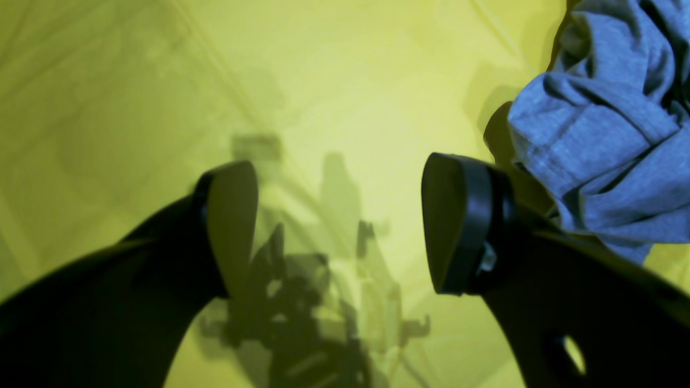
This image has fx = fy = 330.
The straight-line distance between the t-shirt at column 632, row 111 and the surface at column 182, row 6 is 39 centimetres.
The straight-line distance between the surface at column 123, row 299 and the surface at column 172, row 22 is 34 centimetres.
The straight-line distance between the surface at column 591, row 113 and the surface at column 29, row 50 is 50 centimetres.
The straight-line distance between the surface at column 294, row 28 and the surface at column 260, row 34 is 3 centimetres.
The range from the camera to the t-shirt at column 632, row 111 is 23 centimetres.
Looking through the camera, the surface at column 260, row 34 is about 31 centimetres away.
